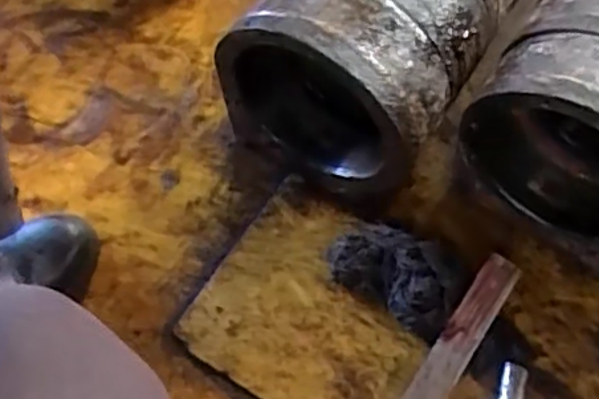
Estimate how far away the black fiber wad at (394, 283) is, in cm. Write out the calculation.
Opposite edges: (336, 238), (450, 313)
Real size ≈ 14.0 cm
Size in pixels = √((450 − 336)² + (313 − 238)²) = 136 px
Focal length ≈ 750 px
Distance from the camera = focal length × real size ÷ size in pixels = 750 × 14.0 ÷ 136 = 77.2 cm
